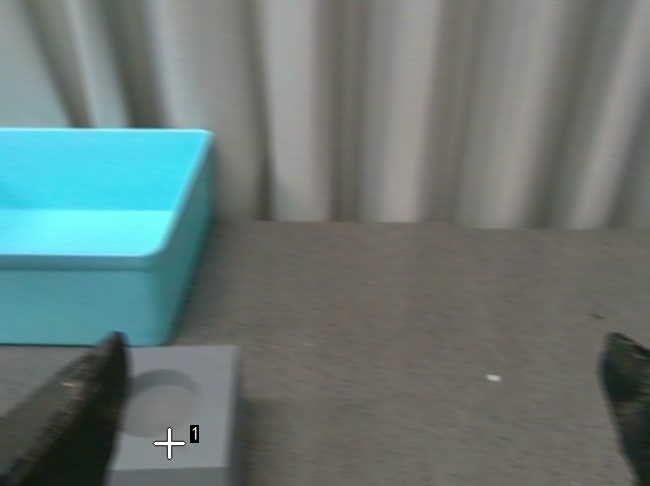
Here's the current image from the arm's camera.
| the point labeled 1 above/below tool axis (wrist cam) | 18.6 cm down |
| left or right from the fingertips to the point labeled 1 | left |
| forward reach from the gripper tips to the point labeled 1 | 12.7 cm |
